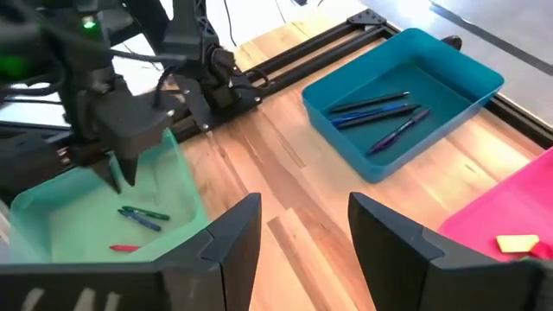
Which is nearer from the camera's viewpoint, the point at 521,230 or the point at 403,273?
the point at 403,273

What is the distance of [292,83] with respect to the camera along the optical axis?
1.863ft

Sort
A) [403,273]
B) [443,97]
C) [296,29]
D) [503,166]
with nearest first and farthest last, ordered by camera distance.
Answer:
[403,273] < [503,166] < [443,97] < [296,29]

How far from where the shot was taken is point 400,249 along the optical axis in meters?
0.069

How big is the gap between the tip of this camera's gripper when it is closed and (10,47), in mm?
242

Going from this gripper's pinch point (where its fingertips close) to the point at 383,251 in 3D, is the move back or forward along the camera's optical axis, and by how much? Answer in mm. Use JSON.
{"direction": "back", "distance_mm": 31}

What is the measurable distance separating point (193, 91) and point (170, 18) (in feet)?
0.570

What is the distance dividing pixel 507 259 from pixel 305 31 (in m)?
0.556

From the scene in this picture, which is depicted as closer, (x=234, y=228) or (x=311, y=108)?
(x=234, y=228)

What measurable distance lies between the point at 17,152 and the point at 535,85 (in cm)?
215.9

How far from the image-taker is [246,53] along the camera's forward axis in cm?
62.8

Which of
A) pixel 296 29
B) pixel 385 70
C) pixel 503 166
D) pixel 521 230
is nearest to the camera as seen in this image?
pixel 521 230

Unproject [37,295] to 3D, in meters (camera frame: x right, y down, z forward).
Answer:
(-0.031, 0.018, 0.036)

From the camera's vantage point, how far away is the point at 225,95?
0.502 meters

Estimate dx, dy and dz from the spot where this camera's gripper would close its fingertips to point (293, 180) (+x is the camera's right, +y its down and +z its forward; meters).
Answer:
(0.009, 0.020, 0.339)

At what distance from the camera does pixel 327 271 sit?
1.206 ft

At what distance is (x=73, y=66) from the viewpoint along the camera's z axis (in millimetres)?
239

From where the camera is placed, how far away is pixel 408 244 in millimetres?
66

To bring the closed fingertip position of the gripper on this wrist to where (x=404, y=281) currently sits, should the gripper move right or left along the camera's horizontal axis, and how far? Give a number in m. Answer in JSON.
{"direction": "right", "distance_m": 0.019}

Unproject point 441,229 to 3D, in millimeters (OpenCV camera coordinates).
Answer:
(213, 97, 369)

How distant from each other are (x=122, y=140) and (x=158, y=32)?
0.224 meters

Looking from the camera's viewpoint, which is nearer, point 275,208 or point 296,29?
point 275,208

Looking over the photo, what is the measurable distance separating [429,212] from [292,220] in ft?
0.630

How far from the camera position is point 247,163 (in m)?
0.477

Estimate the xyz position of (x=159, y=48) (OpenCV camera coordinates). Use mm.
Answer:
(-181, -159, 413)

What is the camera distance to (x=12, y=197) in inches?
16.52

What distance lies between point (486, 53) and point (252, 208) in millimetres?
2211
